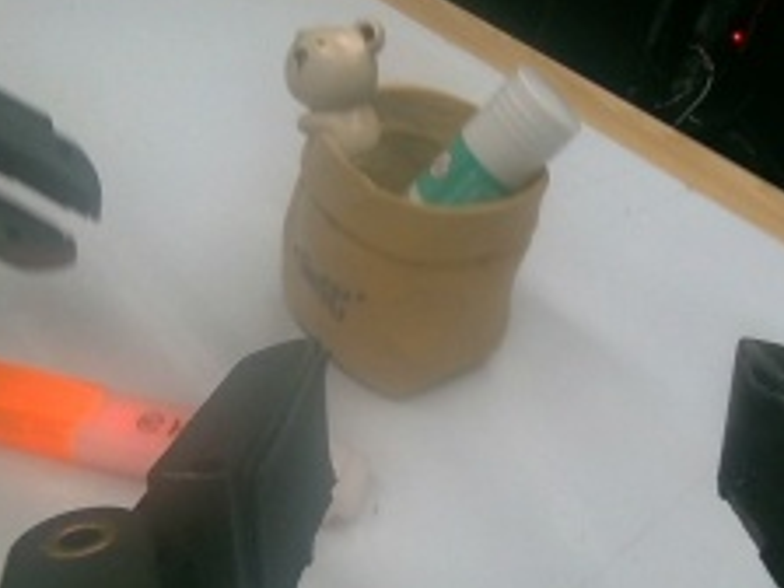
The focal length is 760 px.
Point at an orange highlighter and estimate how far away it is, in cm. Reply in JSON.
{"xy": [57, 418], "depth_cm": 21.1}
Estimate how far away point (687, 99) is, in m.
1.870
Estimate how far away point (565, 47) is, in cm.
176.3
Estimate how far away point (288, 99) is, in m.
0.403
